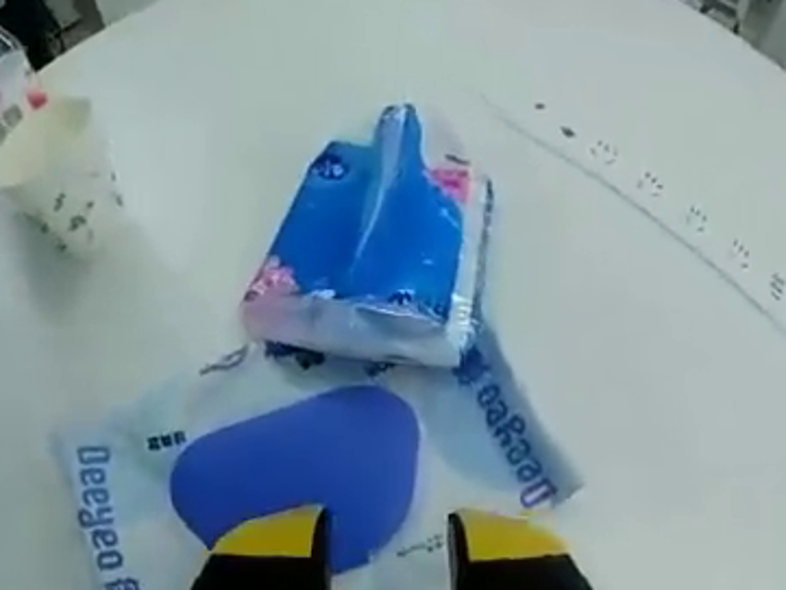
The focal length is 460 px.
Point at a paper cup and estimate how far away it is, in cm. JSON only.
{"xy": [48, 166], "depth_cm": 17.3}
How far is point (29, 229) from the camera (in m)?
0.25
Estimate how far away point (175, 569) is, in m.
0.16
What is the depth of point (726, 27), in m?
1.67
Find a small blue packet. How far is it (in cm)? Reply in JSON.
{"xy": [369, 275], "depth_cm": 19.2}
